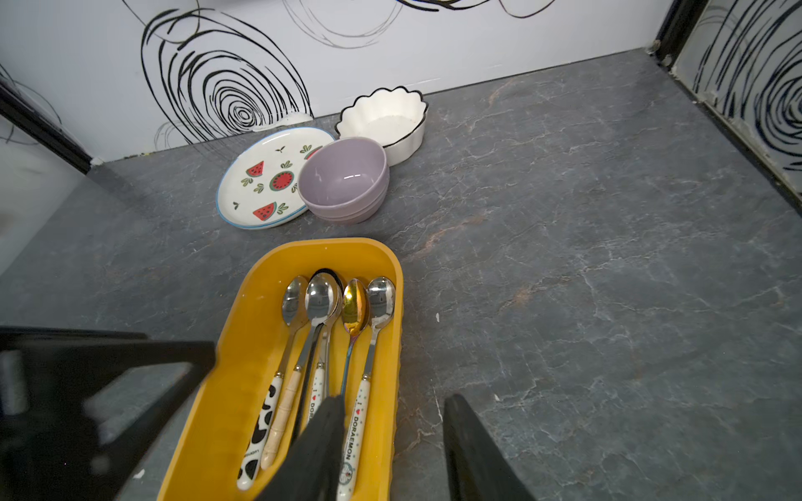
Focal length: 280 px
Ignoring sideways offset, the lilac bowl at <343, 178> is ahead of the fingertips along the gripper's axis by 12.7 in.
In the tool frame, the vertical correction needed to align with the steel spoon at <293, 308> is 4.0 in down.
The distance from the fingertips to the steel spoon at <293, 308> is 9.2 in.
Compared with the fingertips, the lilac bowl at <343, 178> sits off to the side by 2.8 in to the left.
